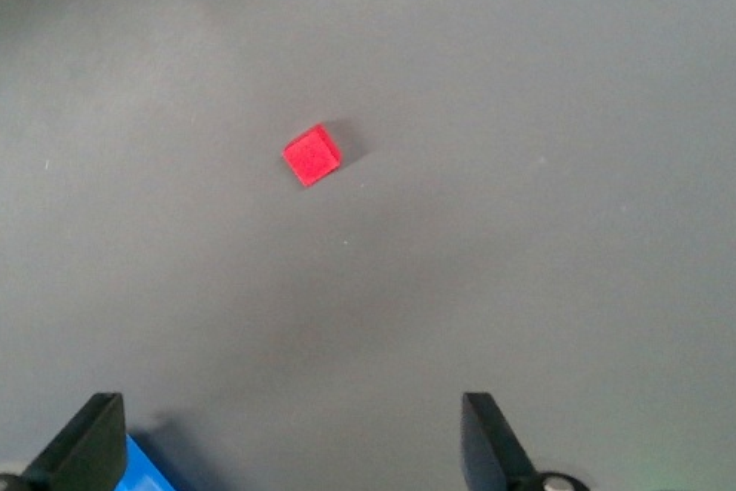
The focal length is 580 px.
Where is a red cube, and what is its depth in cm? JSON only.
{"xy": [310, 156], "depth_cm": 49.0}
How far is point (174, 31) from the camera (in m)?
0.497
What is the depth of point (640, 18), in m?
0.457
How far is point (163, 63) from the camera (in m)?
0.507
